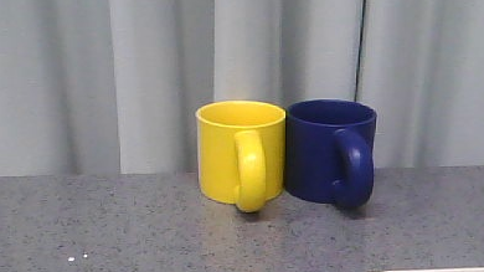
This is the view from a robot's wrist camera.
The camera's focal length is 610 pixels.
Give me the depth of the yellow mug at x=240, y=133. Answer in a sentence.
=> In this image, the depth of the yellow mug at x=240, y=133 is roughly 565 millimetres.
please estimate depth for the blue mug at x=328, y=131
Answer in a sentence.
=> Along the camera's viewing axis, the blue mug at x=328, y=131 is 568 millimetres out.
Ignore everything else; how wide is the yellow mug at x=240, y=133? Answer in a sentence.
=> The yellow mug at x=240, y=133 is approximately 85 millimetres in width.
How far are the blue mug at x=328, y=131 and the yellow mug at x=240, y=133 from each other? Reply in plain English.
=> Straight-line distance, the blue mug at x=328, y=131 to the yellow mug at x=240, y=133: 82 millimetres.
